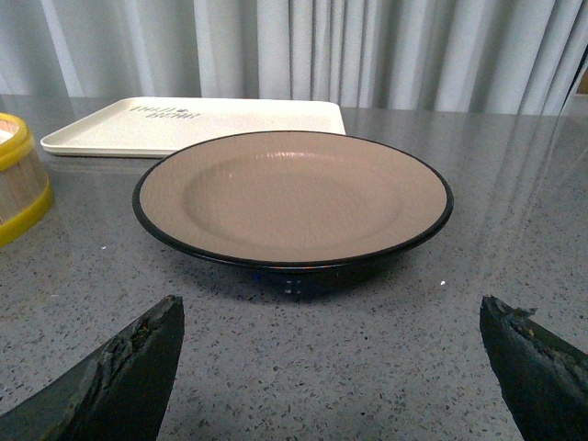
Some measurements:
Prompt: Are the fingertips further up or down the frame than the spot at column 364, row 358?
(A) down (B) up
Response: B

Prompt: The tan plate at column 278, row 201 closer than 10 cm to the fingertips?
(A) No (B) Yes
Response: A

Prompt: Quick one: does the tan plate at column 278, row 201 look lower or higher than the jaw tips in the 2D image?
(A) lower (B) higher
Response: B

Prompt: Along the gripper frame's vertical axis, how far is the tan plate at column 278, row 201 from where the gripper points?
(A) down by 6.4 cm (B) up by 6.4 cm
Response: A

